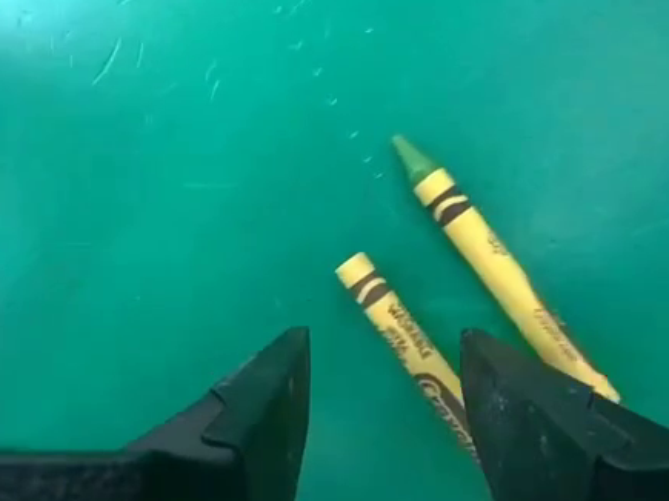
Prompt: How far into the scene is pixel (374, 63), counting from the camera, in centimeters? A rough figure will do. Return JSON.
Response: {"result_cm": 12}

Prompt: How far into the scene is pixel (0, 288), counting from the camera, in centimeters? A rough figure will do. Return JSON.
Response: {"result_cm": 15}

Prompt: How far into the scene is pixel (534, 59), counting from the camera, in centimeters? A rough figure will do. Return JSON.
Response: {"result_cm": 12}

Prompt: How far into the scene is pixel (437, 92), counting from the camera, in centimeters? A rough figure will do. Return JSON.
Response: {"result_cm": 12}

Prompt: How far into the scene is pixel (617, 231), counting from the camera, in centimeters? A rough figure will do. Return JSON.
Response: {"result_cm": 11}

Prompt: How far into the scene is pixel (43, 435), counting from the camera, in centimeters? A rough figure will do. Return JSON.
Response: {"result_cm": 14}

